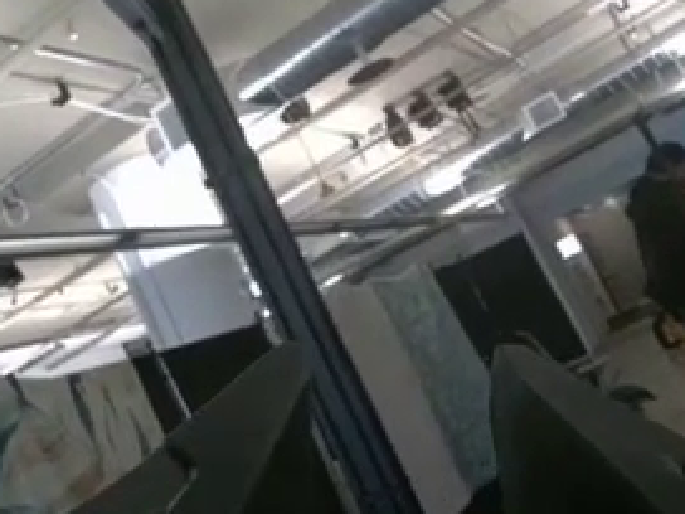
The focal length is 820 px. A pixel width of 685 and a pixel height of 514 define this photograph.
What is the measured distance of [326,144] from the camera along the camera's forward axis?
504.1cm

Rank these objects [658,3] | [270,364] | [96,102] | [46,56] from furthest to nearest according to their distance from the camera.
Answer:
[658,3], [96,102], [46,56], [270,364]

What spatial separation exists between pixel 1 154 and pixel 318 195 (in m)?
1.911

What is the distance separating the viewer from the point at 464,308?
5164 mm

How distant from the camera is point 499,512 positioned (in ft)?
14.954

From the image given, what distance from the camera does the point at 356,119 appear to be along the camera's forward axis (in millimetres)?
5104

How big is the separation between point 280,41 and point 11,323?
7.854 feet

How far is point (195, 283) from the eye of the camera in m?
4.302

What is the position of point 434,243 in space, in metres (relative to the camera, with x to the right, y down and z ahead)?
(0.583, -0.091, 5.234)

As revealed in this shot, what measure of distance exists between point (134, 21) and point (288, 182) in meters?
4.310

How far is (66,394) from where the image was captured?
2.736 metres

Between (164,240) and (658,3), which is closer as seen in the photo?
(164,240)

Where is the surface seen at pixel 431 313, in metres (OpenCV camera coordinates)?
(0.543, 0.342, 5.027)

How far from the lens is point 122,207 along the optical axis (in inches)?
166.44

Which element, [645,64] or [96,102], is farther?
[645,64]

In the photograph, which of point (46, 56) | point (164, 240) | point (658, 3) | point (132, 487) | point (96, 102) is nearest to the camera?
point (132, 487)

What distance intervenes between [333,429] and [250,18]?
11.328ft

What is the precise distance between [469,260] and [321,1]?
1.957 m

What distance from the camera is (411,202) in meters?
5.207

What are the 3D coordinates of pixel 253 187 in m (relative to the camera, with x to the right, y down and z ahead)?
(-0.073, -0.057, 0.665)

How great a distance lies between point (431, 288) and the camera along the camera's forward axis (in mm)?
5184

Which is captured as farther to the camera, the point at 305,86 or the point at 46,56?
the point at 305,86

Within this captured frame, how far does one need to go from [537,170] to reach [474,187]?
1.297 ft
